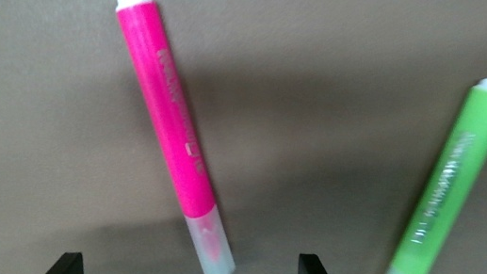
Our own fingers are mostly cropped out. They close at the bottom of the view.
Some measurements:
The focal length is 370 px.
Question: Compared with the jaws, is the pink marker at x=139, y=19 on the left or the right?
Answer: left

